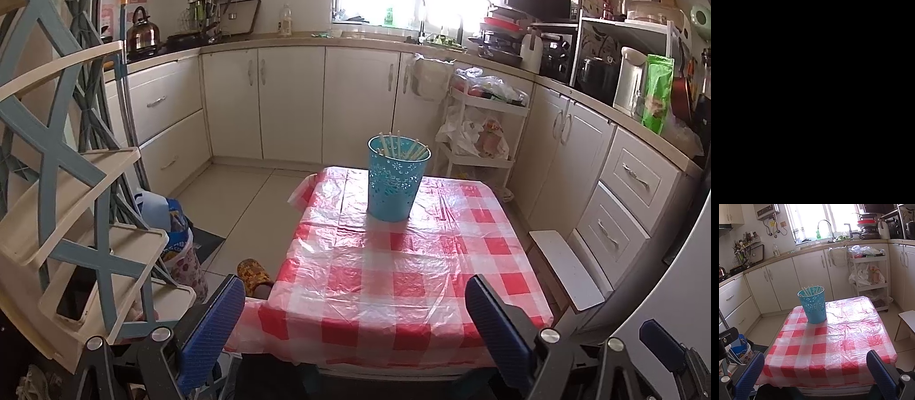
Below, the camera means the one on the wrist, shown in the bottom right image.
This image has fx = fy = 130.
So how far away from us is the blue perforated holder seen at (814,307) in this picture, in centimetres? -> 58.7 centimetres.
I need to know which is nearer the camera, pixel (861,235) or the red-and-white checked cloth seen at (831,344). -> The red-and-white checked cloth seen at (831,344).
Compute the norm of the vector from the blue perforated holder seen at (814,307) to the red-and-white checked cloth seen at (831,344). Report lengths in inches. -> 7.7 inches.
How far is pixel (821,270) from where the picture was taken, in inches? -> 56.1 inches.
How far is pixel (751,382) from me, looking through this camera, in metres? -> 0.076 metres.
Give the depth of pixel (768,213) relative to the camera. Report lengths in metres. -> 1.460 metres.
